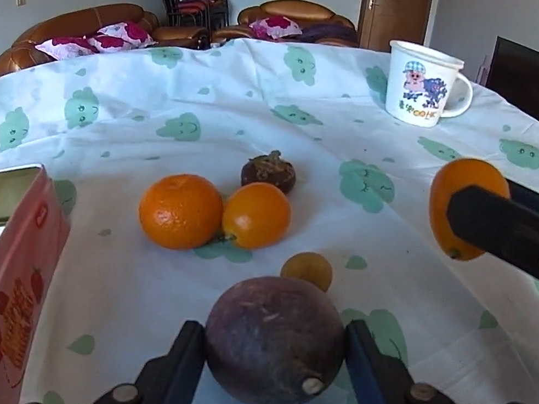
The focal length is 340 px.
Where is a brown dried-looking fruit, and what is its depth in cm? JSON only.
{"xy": [268, 171], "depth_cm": 22.0}
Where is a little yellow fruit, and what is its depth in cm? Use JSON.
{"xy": [307, 269], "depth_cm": 15.8}
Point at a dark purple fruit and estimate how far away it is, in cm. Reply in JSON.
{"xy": [274, 341], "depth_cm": 9.7}
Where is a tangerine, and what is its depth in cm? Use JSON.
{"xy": [180, 211], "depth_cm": 16.9}
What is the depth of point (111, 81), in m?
0.332
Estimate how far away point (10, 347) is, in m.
0.110
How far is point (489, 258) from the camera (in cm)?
20.0
